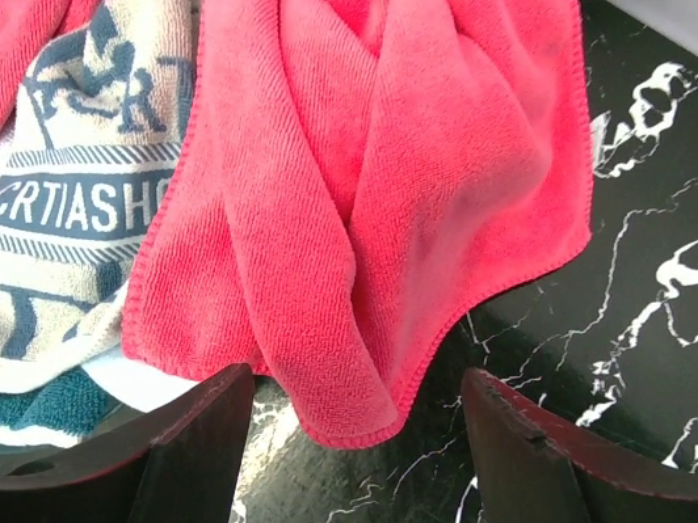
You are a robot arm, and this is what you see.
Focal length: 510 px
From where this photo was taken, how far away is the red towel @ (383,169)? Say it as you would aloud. Sixteen centimetres
